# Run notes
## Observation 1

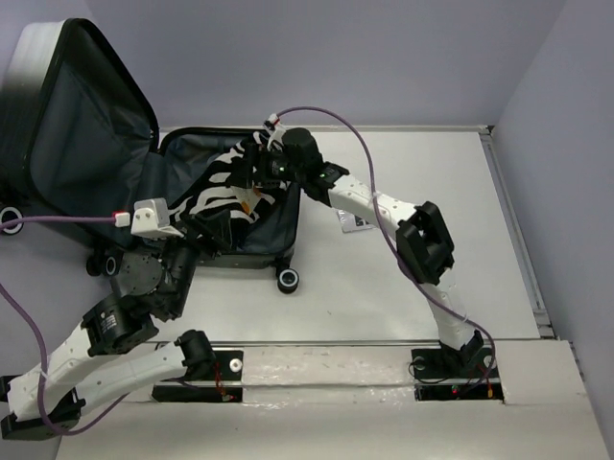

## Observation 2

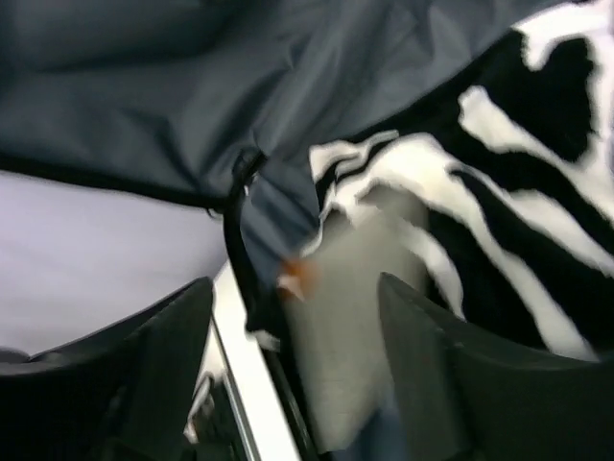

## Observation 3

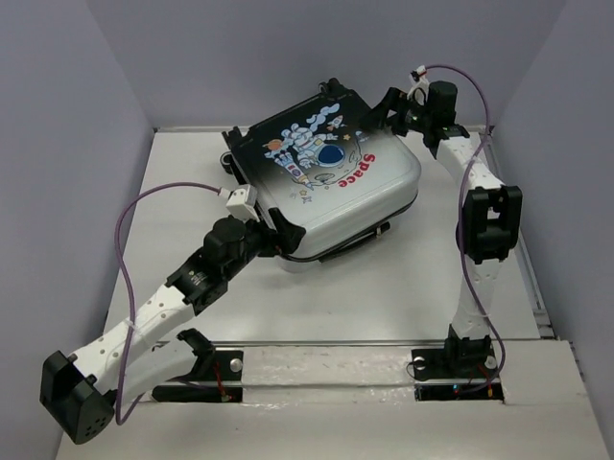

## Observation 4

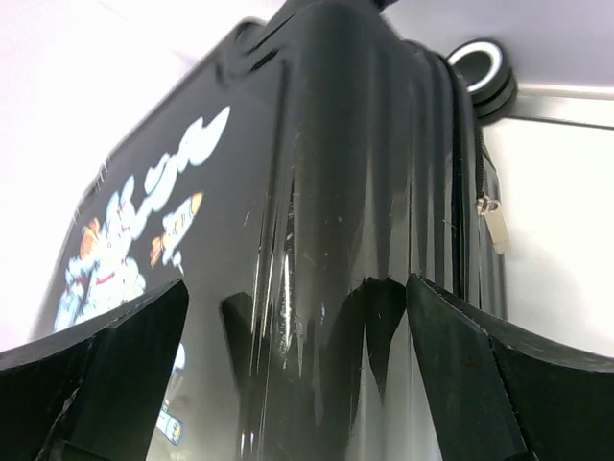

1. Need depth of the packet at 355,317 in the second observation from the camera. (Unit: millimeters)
271 mm
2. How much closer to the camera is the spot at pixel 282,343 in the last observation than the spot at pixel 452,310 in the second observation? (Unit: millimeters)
121 mm
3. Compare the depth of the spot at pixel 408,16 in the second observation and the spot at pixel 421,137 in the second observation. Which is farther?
the spot at pixel 408,16 in the second observation
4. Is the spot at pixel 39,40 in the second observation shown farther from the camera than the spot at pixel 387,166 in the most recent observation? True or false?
true
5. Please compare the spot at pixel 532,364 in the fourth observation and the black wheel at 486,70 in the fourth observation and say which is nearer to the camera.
the spot at pixel 532,364 in the fourth observation
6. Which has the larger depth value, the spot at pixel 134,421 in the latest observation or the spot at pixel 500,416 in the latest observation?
the spot at pixel 134,421 in the latest observation
